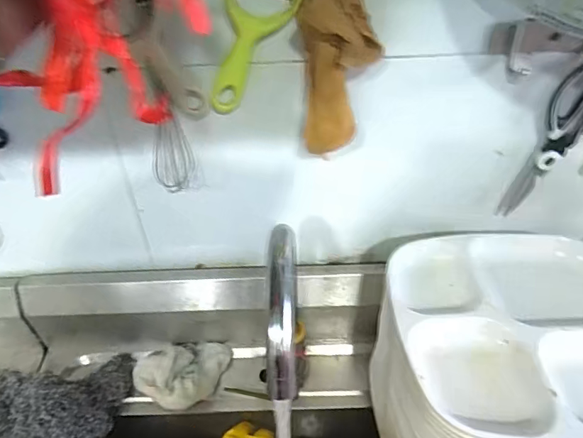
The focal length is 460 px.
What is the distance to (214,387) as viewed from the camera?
0.619 metres

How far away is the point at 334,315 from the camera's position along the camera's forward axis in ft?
2.134

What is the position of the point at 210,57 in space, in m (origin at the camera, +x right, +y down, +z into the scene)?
(-0.079, -0.156, 0.439)

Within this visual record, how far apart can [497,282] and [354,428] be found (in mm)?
311

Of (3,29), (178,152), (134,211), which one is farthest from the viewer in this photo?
(134,211)

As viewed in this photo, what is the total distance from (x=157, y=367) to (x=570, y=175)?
0.582 metres

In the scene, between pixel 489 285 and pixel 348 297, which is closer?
pixel 489 285

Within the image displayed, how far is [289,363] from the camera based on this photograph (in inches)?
14.03

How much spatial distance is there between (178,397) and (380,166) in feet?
1.320

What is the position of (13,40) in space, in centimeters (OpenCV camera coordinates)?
(-9.2, -6.0, 14.9)

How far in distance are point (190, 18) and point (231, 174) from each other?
18.9 centimetres

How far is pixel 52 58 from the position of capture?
0.570ft

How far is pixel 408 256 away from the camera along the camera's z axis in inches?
20.58

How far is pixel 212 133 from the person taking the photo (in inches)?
19.61

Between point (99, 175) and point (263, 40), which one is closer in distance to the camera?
point (263, 40)

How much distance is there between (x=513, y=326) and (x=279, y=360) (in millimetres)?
248

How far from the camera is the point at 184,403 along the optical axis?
1.989ft

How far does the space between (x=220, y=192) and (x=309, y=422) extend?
1.220 ft

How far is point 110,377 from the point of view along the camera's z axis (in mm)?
615

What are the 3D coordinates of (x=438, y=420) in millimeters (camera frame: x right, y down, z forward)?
(131, 179, 410)

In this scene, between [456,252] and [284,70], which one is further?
[456,252]

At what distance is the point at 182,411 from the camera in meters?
0.610

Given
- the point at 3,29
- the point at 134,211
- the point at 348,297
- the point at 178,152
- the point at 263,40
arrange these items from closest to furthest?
the point at 3,29
the point at 263,40
the point at 178,152
the point at 134,211
the point at 348,297
